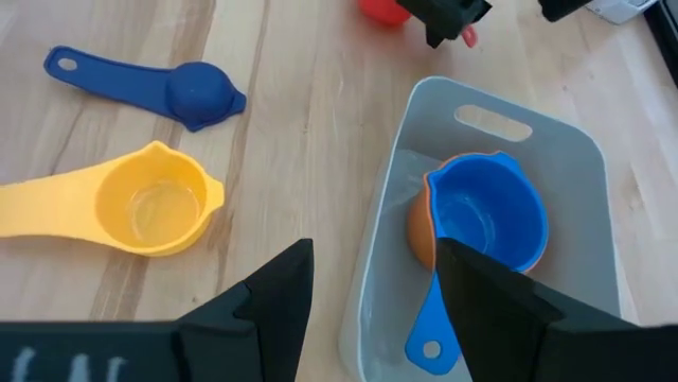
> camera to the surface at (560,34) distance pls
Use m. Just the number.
0.399
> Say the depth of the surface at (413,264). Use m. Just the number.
0.250
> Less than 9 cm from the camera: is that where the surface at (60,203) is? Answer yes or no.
No.
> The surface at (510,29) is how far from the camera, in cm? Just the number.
38.3
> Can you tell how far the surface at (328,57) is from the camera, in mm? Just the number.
311
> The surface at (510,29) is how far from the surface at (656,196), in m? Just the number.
0.226
